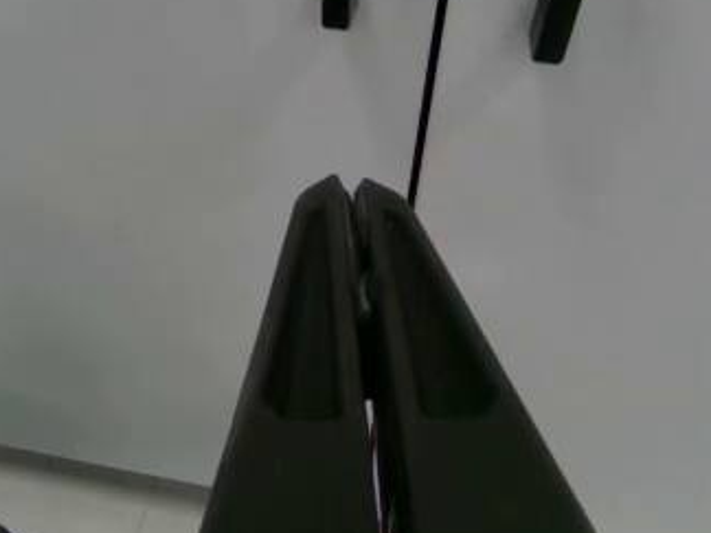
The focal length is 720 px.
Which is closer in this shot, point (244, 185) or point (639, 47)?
point (639, 47)

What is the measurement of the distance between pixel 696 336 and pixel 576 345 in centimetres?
6.1

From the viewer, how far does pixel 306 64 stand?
28.9 centimetres

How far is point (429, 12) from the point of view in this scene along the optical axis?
26.5 centimetres

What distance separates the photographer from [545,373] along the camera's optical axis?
0.434 m

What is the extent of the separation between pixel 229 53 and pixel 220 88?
20 millimetres

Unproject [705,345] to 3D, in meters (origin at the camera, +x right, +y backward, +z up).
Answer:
(0.185, -0.395, -0.042)

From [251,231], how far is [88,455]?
0.368 metres

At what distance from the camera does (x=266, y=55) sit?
287mm

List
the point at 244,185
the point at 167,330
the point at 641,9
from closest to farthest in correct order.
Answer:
1. the point at 641,9
2. the point at 244,185
3. the point at 167,330

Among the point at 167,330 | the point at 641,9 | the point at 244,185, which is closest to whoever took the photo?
the point at 641,9

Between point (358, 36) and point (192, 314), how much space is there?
0.761 feet

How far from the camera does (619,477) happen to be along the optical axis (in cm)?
50.6

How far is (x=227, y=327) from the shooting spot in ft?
1.478

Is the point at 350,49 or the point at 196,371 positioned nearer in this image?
the point at 350,49

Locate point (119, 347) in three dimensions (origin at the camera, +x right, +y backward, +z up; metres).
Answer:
(-0.164, -0.485, -0.056)

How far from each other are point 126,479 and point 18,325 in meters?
0.305

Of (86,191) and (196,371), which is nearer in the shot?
(86,191)

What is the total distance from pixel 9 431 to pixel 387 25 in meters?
0.535

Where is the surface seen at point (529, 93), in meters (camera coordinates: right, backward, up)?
(0.068, -0.284, 0.069)

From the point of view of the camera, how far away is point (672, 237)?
1.124ft

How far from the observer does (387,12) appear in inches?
10.59

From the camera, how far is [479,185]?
1.082 ft
